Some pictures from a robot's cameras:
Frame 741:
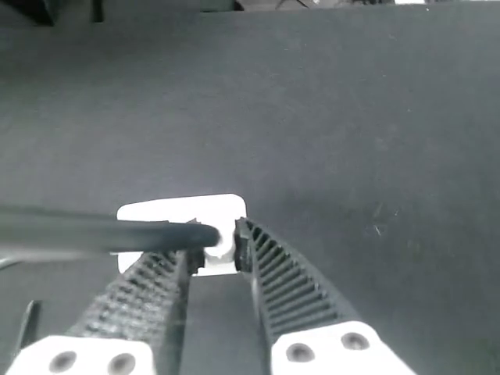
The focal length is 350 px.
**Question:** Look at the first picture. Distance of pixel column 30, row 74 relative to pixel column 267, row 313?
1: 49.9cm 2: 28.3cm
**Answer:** 2

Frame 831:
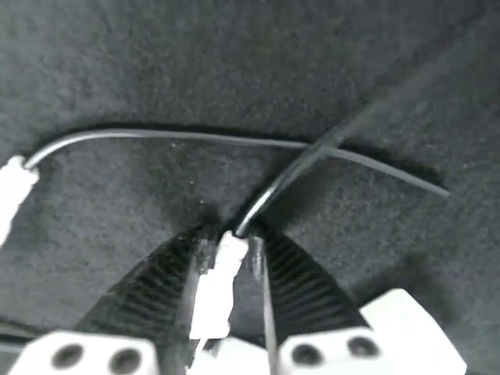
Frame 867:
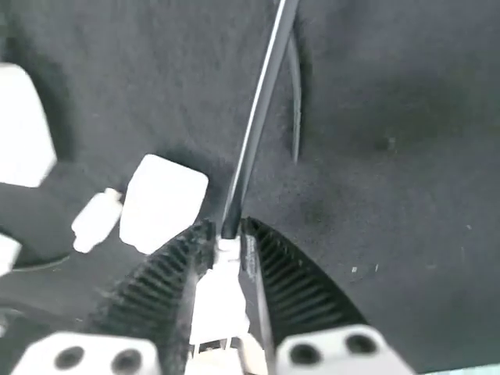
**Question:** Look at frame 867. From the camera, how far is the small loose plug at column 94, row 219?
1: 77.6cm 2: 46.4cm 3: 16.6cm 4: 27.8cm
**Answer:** 3

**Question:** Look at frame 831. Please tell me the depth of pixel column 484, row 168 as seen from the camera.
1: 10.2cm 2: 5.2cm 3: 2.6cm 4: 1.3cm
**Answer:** 1

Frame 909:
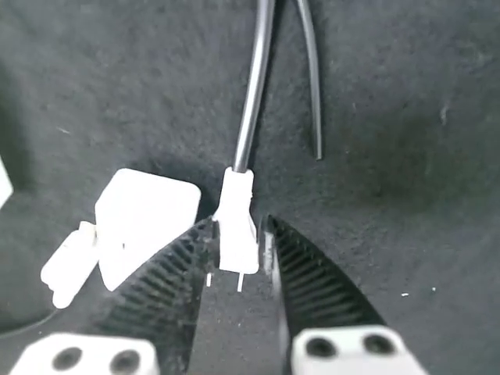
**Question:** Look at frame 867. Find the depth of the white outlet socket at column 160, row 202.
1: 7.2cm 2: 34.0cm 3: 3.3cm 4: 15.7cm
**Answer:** 4

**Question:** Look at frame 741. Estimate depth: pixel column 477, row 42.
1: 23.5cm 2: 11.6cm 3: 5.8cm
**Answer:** 1

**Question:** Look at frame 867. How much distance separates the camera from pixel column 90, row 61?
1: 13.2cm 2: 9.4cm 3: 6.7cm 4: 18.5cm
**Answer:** 1

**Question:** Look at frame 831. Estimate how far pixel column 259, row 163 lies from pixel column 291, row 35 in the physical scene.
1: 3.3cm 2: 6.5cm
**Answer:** 1

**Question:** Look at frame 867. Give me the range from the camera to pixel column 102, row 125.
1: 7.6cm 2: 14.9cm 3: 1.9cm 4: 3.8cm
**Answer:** 2

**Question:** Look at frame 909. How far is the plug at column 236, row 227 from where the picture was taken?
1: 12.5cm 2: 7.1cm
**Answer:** 1

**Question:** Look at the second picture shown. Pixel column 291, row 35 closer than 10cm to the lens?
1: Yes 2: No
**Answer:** 1

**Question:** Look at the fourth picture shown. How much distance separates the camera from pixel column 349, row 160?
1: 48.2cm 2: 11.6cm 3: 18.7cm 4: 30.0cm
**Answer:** 2

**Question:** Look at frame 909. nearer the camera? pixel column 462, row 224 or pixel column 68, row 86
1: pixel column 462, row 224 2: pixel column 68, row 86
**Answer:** 2

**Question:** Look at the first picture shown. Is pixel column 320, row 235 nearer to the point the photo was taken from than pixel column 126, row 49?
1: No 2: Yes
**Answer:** 2

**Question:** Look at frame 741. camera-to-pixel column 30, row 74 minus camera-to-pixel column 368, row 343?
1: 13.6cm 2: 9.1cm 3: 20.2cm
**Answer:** 3

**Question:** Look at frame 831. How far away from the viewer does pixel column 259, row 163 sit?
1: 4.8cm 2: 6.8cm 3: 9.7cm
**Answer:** 3

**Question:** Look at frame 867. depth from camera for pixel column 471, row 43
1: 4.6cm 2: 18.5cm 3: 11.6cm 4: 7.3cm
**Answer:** 3

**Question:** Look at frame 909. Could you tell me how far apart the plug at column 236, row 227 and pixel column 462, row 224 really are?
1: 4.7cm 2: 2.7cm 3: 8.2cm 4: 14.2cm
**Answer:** 3

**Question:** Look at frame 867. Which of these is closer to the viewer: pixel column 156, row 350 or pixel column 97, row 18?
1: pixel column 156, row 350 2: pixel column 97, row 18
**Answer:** 1

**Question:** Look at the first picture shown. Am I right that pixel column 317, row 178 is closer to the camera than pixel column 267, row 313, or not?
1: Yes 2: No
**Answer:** 2

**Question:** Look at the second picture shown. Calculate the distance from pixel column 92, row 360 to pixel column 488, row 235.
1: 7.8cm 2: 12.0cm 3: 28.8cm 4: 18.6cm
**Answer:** 2

